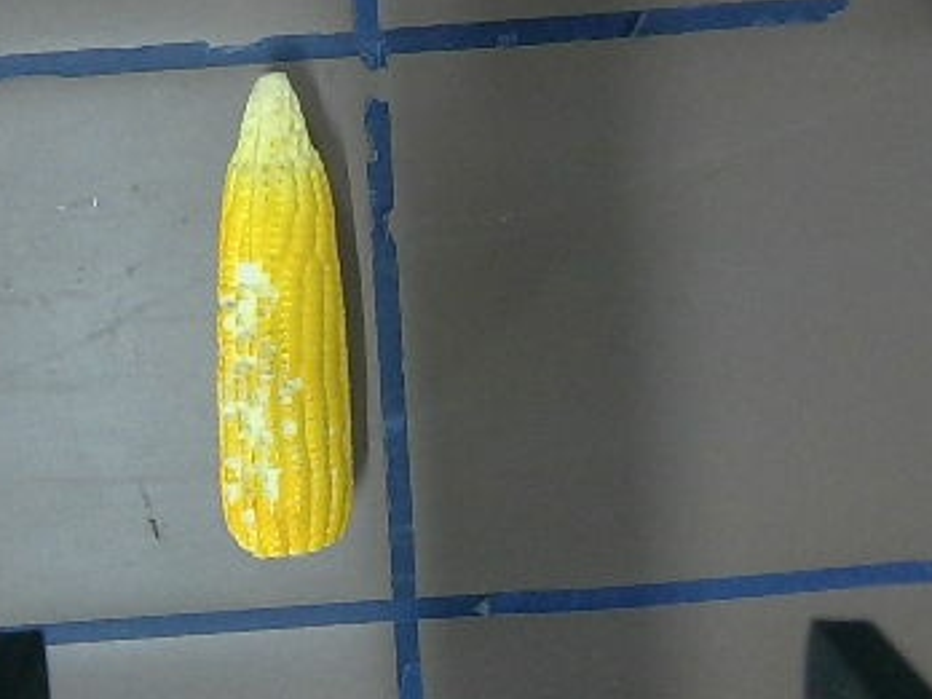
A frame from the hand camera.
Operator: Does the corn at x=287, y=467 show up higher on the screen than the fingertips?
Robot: yes
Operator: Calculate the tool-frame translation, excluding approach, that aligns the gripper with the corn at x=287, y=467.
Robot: left: 1.0 inches / down: 2.9 inches
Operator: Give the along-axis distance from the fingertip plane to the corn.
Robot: 12.1 inches
